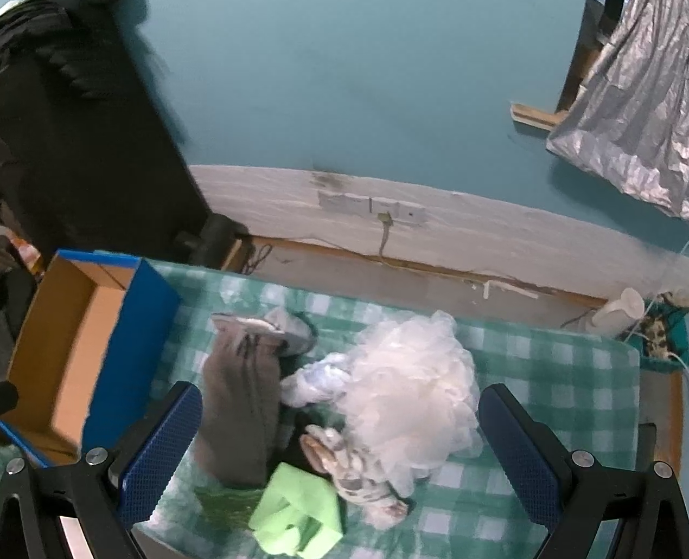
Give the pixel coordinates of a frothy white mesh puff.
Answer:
(409,381)

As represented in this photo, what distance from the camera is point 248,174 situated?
1.080m

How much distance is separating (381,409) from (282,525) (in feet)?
0.559

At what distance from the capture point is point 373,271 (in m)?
1.305

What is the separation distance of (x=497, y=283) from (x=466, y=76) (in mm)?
840

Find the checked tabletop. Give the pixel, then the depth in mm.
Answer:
(544, 376), 381 mm

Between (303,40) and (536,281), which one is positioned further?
(536,281)

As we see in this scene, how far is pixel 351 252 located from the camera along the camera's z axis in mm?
1341

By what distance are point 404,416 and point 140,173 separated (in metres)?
0.856

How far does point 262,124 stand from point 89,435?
87.7 cm

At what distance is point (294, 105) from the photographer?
2.629 ft

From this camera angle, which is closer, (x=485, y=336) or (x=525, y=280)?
(x=485, y=336)

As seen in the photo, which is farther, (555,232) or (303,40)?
(555,232)

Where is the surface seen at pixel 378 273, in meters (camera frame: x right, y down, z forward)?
(0.134, -0.024, 1.300)

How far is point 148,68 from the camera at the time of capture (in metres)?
0.727

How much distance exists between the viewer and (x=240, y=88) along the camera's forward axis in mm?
775

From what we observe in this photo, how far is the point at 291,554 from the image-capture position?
0.274 meters

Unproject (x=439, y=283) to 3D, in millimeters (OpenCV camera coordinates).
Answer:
(364, 13, 1255)

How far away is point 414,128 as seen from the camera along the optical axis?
785 mm
